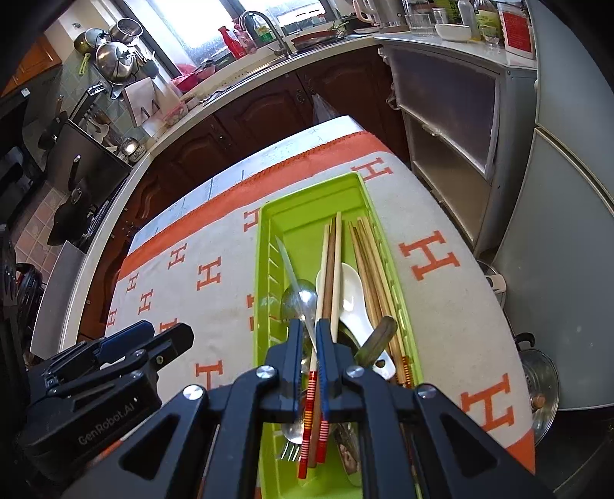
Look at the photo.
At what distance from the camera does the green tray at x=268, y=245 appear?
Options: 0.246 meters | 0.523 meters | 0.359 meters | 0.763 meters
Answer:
0.246 meters
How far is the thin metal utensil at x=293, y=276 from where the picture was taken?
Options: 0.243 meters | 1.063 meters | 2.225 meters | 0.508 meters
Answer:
0.243 meters
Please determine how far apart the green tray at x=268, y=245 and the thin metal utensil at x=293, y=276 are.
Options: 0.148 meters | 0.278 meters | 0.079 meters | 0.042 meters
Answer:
0.042 meters
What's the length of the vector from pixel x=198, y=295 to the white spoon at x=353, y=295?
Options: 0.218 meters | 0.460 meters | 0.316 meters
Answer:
0.218 meters
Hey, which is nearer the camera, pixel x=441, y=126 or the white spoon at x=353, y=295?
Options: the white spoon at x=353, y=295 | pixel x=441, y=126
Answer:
the white spoon at x=353, y=295
